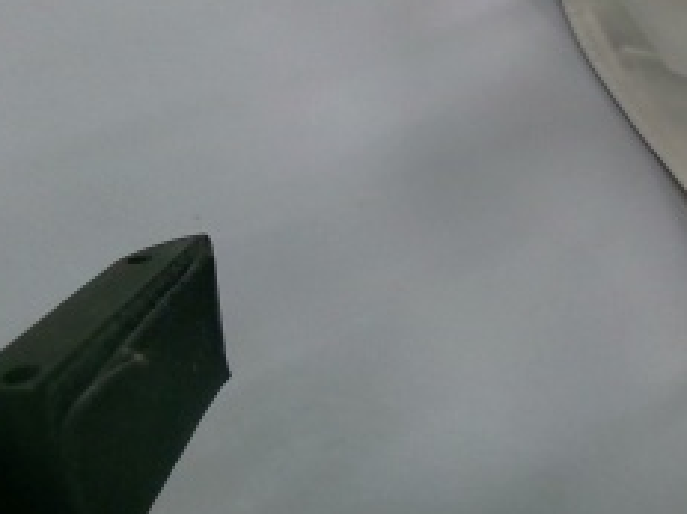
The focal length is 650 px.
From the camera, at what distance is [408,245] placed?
0.165 metres

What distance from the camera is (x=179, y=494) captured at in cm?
14.7

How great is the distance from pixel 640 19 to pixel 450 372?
0.098m

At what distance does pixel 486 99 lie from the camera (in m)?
0.178

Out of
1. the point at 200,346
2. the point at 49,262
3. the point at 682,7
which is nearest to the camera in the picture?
the point at 200,346

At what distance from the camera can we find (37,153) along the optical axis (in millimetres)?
166

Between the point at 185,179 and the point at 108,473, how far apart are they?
0.104 metres

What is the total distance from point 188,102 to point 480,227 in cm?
8.2

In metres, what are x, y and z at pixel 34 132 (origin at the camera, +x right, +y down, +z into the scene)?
(-0.073, -0.030, 0.167)

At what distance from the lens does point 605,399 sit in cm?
15.8

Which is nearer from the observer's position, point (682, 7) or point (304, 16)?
point (682, 7)

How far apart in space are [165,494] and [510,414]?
3.11 inches

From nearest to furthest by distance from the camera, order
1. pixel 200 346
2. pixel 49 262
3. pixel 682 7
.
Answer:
pixel 200 346, pixel 682 7, pixel 49 262

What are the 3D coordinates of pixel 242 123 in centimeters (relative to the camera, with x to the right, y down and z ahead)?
(-2.5, -3.5, 17.1)

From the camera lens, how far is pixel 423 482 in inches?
5.92

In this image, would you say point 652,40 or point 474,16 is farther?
point 474,16

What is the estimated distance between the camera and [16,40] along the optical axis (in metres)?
0.173

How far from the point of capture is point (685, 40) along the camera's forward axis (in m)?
0.137

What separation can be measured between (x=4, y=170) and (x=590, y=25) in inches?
6.37

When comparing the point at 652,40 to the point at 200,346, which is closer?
the point at 200,346

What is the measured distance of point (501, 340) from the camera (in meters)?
0.160

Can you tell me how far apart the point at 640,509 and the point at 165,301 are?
0.424 ft

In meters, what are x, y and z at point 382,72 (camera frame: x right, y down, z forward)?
(0.011, -0.051, 0.178)
